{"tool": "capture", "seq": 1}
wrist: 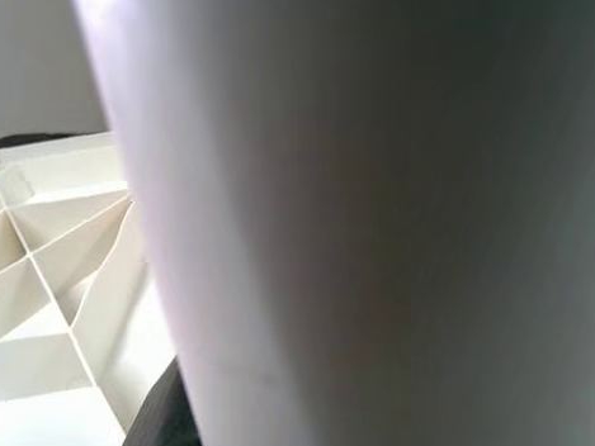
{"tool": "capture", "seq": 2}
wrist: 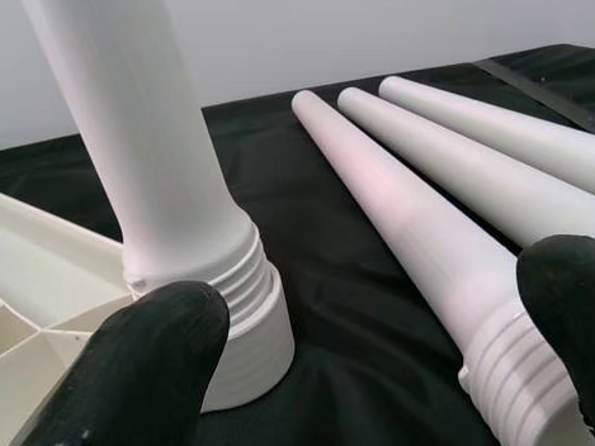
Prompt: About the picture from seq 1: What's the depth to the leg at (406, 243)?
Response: That's 0.045 m.

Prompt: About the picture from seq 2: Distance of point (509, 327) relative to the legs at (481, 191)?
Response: It's about 0.124 m.

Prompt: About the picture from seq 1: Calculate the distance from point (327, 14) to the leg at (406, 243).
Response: About 0.020 m, straight-line.

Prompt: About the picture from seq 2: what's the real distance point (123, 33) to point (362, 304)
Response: Just about 0.150 m.

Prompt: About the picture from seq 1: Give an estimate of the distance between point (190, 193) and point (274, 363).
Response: approx 0.019 m

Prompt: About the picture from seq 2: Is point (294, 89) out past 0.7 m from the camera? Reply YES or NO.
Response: NO

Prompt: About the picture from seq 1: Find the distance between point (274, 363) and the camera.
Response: 0.053 m from the camera.

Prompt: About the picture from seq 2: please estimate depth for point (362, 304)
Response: Somewhere near 0.231 m.

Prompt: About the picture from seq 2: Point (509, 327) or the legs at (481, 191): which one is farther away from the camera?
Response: My answer is the legs at (481, 191).

